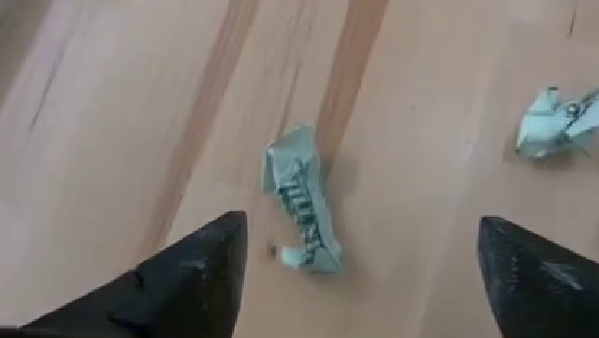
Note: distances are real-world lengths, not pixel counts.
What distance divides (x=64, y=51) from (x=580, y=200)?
7.45 inches

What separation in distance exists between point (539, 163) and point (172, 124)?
128 mm

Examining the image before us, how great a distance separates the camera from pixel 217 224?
10.0 cm

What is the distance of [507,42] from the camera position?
0.164m

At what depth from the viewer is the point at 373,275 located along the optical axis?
15.3cm

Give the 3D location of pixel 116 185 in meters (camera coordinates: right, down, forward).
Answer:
(-0.062, 0.006, 0.163)

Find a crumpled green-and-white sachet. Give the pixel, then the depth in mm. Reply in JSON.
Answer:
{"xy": [302, 201], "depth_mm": 148}

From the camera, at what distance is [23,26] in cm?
17.5

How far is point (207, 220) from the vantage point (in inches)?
6.25

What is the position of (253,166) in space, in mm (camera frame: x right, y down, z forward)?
(-15, -1, 161)

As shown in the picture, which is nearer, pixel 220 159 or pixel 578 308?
pixel 578 308

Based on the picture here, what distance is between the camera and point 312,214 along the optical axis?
0.490 ft

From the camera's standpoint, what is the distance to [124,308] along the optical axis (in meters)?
0.065

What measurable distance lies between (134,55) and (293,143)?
0.225 ft

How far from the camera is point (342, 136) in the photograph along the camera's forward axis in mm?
161

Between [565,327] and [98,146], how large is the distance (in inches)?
5.87

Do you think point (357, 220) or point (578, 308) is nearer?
point (578, 308)

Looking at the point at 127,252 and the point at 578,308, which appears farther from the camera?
the point at 127,252
